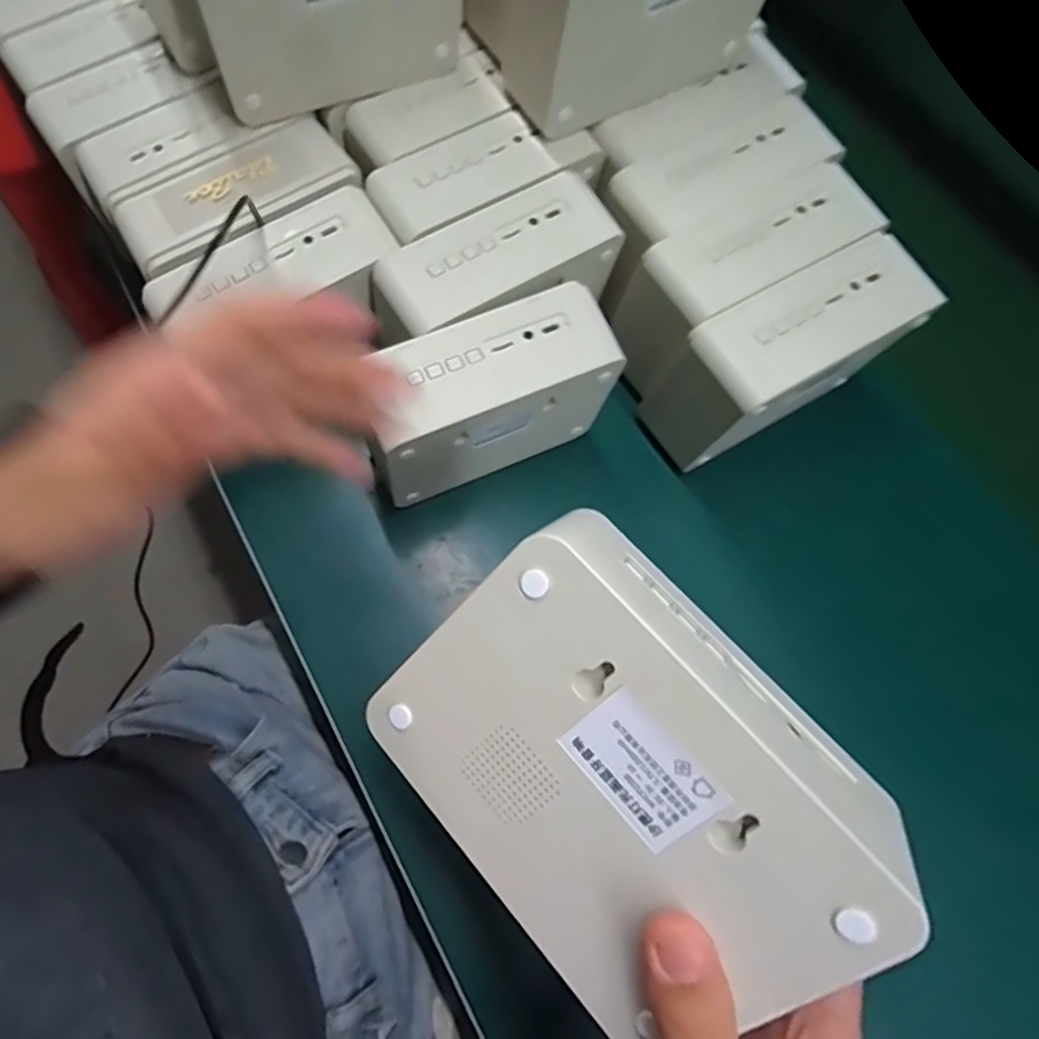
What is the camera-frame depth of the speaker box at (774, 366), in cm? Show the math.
Edges: (645, 428), (920, 268)
Actual span across the view: about 19.0 cm
Span in the image = sqrt((920 - 645)^2 + (428 - 268)^2) = 318 px
Focal length: about 620 px
Depth = focal length * actual span / span in the image = 620 * 19.0 / 318 = 37.0 cm
